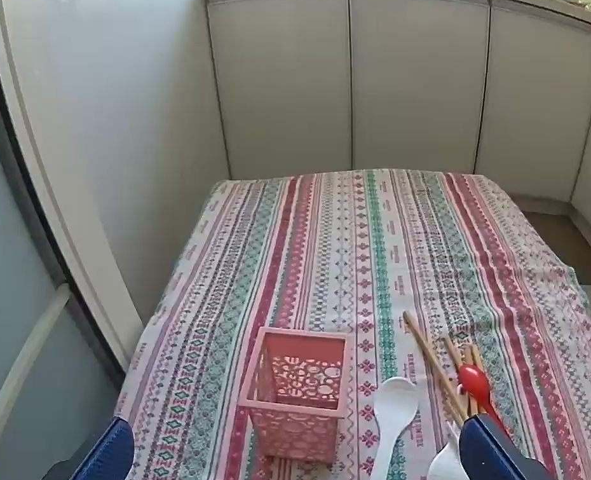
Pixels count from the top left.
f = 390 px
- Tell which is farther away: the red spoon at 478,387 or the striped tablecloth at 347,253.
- the striped tablecloth
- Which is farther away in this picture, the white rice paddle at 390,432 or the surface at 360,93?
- the surface at 360,93
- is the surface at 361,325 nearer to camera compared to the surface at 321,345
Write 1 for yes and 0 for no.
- 0
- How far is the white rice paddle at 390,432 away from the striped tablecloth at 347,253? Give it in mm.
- approx. 289 mm
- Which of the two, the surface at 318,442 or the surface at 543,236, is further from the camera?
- the surface at 543,236
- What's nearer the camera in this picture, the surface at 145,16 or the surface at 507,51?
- the surface at 145,16
